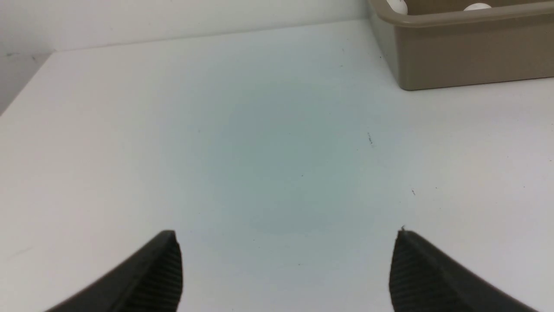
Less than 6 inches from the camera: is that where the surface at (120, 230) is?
Nope.
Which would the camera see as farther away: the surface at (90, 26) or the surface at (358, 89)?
surface at (90, 26)
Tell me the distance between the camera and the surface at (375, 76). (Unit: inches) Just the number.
17.3
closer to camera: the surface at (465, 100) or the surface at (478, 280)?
surface at (478, 280)
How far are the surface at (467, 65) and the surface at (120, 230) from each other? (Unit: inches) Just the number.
13.6
